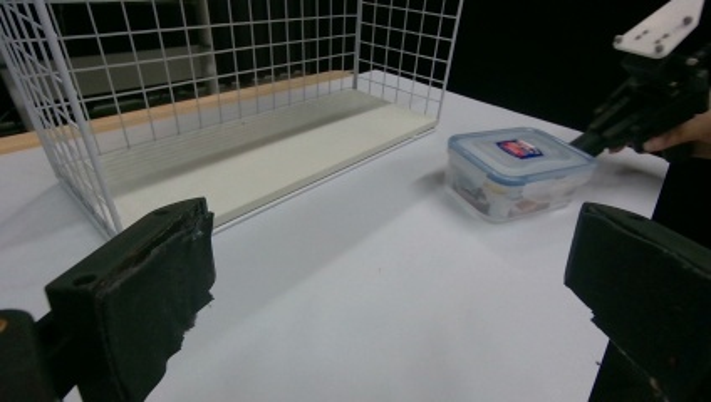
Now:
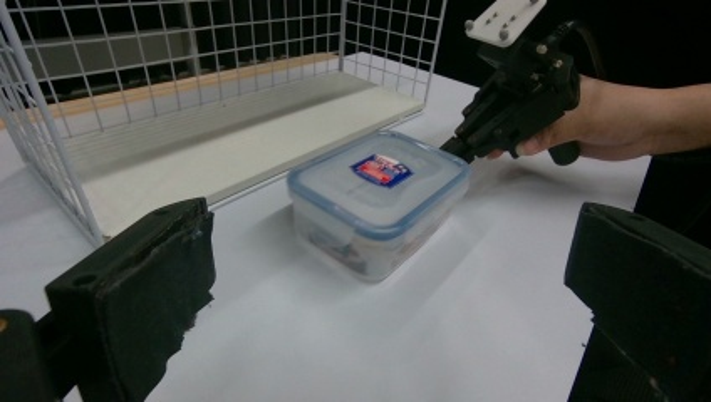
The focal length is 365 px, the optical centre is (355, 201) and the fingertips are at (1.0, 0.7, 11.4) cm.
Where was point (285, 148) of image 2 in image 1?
[305, 164]
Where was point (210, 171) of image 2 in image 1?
[231, 187]
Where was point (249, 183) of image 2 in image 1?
[268, 198]
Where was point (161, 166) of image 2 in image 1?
[185, 182]
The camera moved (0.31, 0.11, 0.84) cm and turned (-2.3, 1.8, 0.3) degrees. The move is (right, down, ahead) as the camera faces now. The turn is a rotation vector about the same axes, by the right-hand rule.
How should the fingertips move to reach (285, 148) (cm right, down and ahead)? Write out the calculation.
Match in image 1: (305, 164)
Lens distortion: small
Corrected for the turn = (305, 164) rotated by (2.3, -1.8, -0.3) degrees = (293, 149)
Disparity in x = 293 - 285 = 8 px, too small to triangulate
Depth by eye ≈ 35.1 cm
Right of the camera = (x - centre x) * depth / focal length = (285 - 355) * 35.1 / 365 = -6.7 cm
Down from the camera = (y - centre y) * depth / focal length = (148 - 201) * 35.1 / 365 = -5.1 cm
Offset = (right, down, depth) - fingertips = (-6.7, -5.1, 35.1) - (1.0, 0.7, 11.4) = (-7.7, -5.8, 23.7) cm
Is that point where the fingertips would close? no
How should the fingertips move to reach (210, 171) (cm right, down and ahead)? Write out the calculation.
Match in image 1: (231, 187)
Lens distortion: small
Corrected for the turn = (231, 187) rotated by (2.3, -1.8, -0.3) degrees = (218, 173)
Disparity in x = 218 - 210 = 8 px, too small to triangulate
Depth by eye ≈ 30.6 cm
Right of the camera = (x - centre x) * depth / focal length = (210 - 355) * 30.6 / 365 = -12.2 cm
Down from the camera = (y - centre y) * depth / focal length = (171 - 201) * 30.6 / 365 = -2.5 cm
Offset = (right, down, depth) - fingertips = (-12.2, -2.5, 30.6) - (1.0, 0.7, 11.4) = (-13.2, -3.2, 19.2) cm
Is that point where the fingertips would close? no
